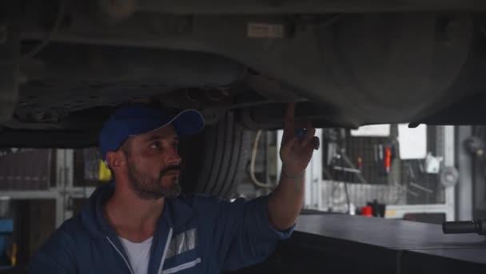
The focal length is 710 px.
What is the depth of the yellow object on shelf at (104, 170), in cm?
519.5
